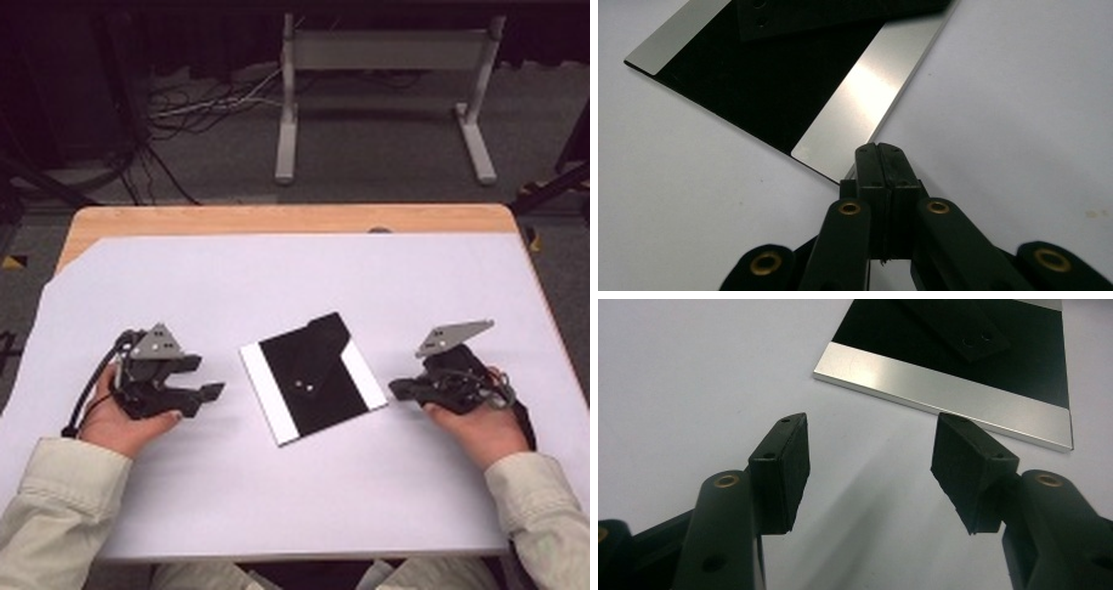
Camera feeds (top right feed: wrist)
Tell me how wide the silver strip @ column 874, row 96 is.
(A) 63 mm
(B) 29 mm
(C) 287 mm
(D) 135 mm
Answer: B
